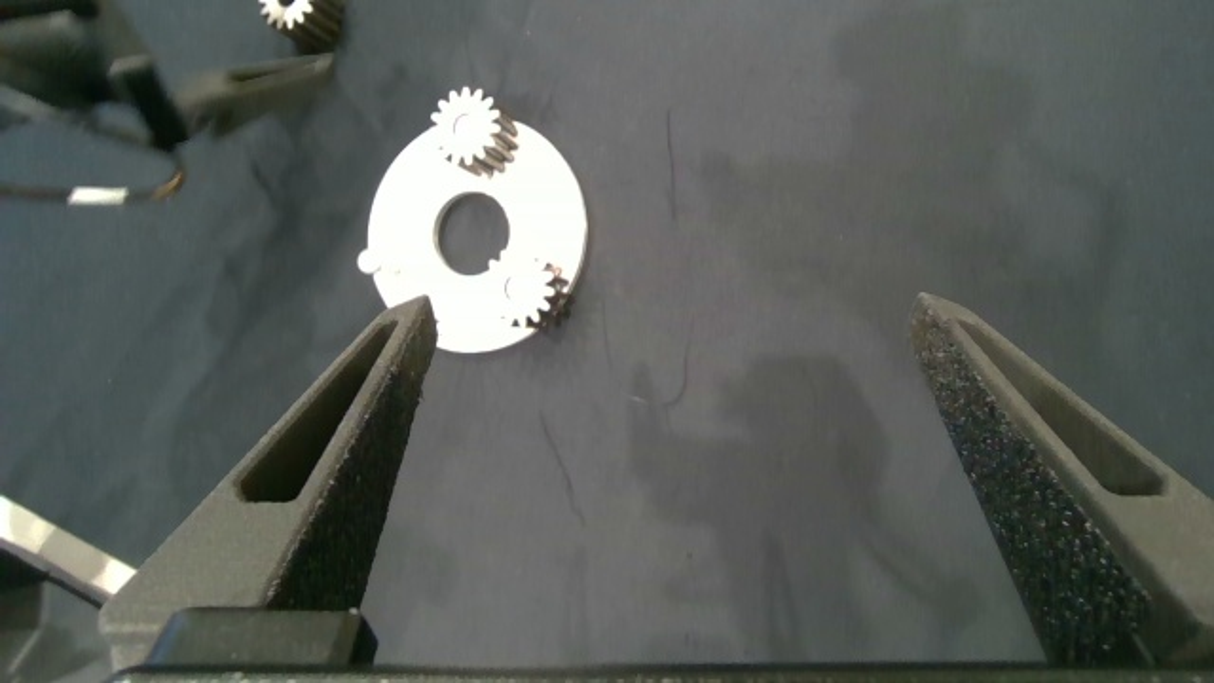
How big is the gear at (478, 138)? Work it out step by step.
Physical span ≈ 4.7 cm
Opposite edges: (445, 100), (504, 169)
Apparent span = sqrt((504 - 445)^2 + (169 - 100)^2) = 91 px
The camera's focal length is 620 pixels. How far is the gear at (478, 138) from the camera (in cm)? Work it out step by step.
Depth = focal length * physical span / apparent span = 620 * 4.7 / 91 = 32.0 cm
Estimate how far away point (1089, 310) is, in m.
0.29
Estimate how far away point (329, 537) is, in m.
0.08
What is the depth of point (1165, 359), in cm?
28.0
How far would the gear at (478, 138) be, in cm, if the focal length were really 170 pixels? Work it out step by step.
Depth = focal length * physical span / apparent span = 170 * 4.7 / 91 = 8.8 cm
